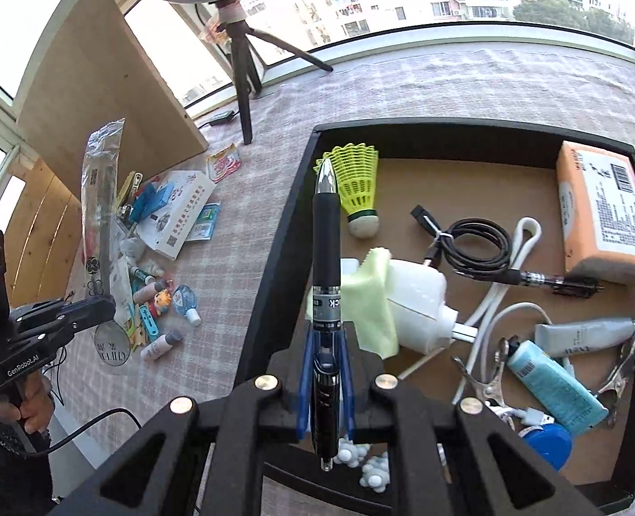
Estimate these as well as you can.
Question: depth of the black pen located at x=326, y=244
I need it in centimeters.
Answer: 11.1 cm

Question: depth of the surface at x=224, y=278
I need it in centimeters.
Answer: 30.4 cm

Question: depth of the surface at x=523, y=93
I need it in centimeters.
Answer: 23.7 cm

Question: depth of the surface at x=121, y=113
I need it in centimeters.
Answer: 36.6 cm

Question: depth of the surface at x=528, y=119
I need it in centimeters.
Answer: 22.3 cm

Question: depth of the surface at x=253, y=264
I need it in centimeters.
Answer: 29.5 cm

Question: I want to know how far the surface at x=262, y=348 is from the camera. I need it in centimeters.
Answer: 21.3 cm

